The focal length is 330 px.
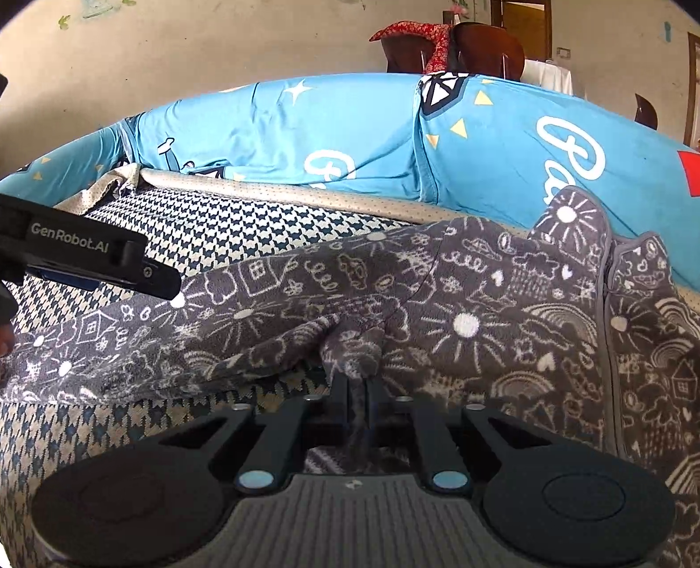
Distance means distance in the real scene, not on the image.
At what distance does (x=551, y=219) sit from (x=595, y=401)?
14.8cm

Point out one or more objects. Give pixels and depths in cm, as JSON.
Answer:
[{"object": "grey garment", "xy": [460, 307], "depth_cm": 21.5}, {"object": "red patterned cloth", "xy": [440, 40], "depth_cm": 110.1}, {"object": "houndstooth cushion", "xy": [208, 228], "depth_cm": 38.2}]

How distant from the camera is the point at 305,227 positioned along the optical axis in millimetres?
357

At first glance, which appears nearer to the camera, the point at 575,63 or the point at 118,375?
the point at 118,375

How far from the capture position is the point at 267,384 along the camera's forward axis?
199 mm

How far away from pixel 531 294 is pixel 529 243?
4.2 centimetres

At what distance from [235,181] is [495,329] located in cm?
43.1

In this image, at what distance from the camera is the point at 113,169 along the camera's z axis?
22.46 inches

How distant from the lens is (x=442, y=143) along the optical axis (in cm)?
33.7

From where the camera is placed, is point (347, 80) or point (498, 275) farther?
point (347, 80)

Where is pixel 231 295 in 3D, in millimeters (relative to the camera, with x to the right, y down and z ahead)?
(-98, 9, 260)

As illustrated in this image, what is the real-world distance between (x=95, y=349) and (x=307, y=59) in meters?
1.557

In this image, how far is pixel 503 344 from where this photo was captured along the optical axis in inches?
7.42

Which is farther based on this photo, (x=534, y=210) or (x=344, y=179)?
(x=344, y=179)

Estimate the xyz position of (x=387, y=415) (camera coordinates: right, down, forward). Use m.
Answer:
(0.011, 0.038, 0.091)

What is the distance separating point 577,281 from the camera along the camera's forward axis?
8.54 inches

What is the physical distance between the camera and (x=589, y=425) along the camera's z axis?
0.452 feet

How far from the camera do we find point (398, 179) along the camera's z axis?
0.378 metres
